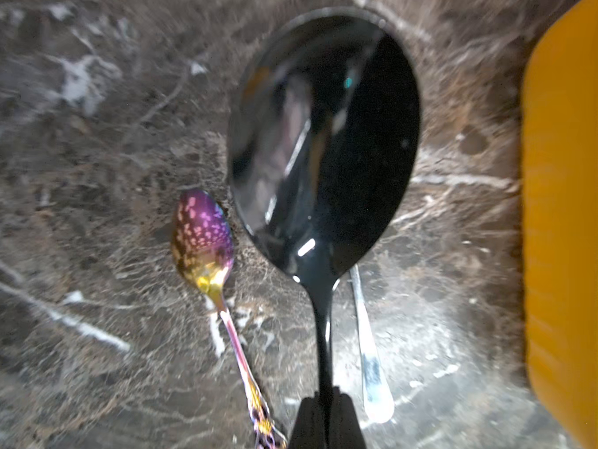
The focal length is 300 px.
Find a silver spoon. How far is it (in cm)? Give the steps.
Position in the image: (369, 371)
Opposite edges: (351, 279), (382, 422)
Size in pixels = sqrt((382 - 351)^2 + (422 - 279)^2) = 146 px
Real size: about 9.1 cm
Distance = focal length * real size / size in pixels = 300 * 9.1 / 146 = 18.7 cm
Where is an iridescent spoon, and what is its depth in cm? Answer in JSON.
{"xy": [200, 238], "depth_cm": 16.1}
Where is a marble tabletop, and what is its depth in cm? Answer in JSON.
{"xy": [38, 303], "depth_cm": 17.6}
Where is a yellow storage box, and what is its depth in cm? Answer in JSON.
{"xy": [562, 211], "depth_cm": 13.8}
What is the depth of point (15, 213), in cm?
16.9
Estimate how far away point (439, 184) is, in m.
0.175
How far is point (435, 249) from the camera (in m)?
0.179
